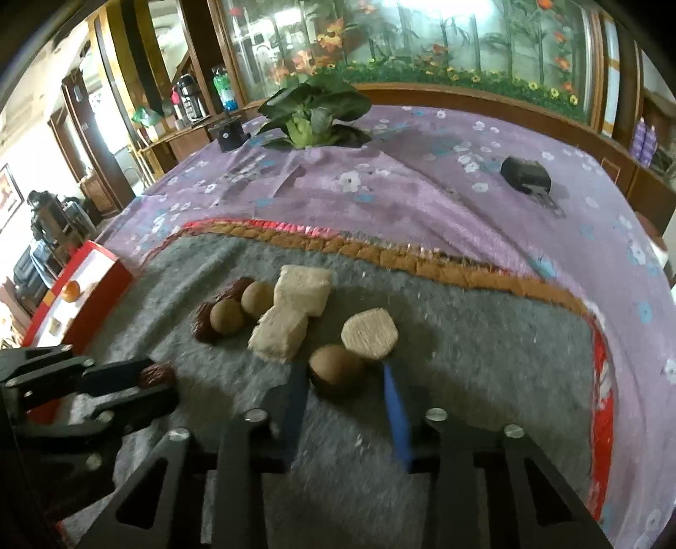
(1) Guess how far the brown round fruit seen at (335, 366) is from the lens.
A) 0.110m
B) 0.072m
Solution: A
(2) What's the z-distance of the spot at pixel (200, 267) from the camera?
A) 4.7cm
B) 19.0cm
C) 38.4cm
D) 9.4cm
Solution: B
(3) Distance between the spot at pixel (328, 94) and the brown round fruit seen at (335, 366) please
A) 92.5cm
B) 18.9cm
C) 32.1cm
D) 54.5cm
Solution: C
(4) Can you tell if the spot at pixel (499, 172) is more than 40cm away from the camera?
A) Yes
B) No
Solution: B
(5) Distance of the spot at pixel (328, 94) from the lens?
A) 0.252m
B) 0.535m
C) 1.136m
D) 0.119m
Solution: A
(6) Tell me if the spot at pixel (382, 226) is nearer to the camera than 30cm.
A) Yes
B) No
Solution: A
